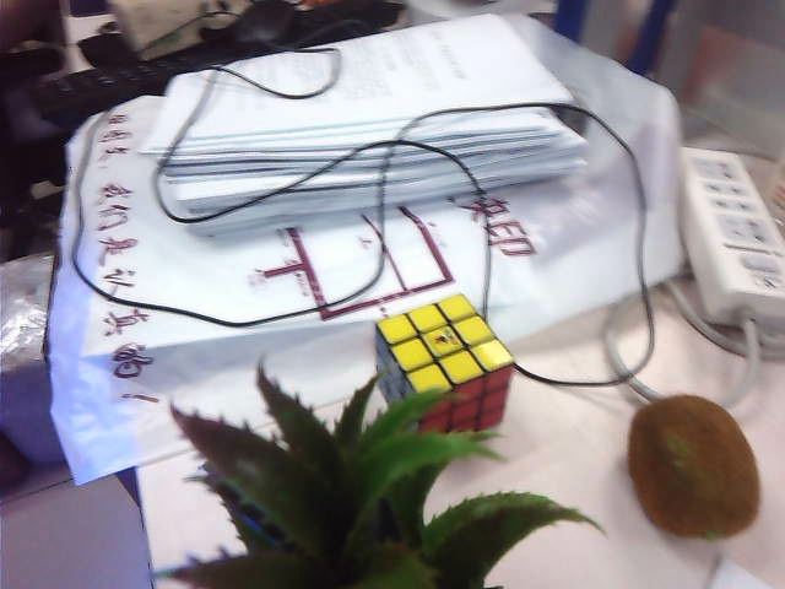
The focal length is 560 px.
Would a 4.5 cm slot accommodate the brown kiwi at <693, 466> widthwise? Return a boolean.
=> false
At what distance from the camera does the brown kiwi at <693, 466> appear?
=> 26.2 cm
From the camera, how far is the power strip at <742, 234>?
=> 39.1 cm
